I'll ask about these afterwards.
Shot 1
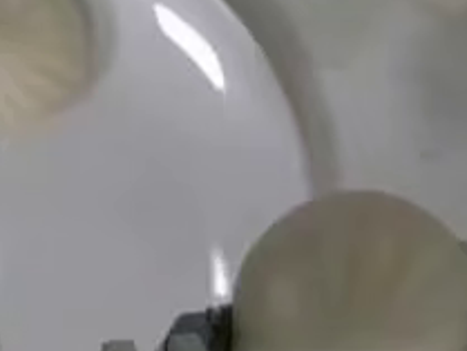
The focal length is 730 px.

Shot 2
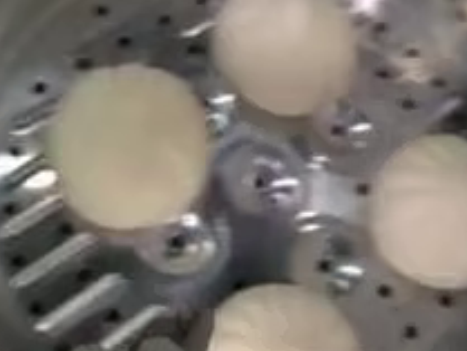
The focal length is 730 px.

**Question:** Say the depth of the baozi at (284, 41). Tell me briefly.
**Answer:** Its depth is about 14.2 in.

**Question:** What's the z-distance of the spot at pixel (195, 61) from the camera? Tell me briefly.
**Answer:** I'd estimate 15.4 in.

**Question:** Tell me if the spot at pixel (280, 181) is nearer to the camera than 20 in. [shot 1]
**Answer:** yes

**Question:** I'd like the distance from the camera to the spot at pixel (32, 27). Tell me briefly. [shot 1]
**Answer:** 15.2 in from the camera.

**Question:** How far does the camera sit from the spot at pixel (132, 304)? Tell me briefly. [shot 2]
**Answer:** It's roughly 13.5 in from the lens.

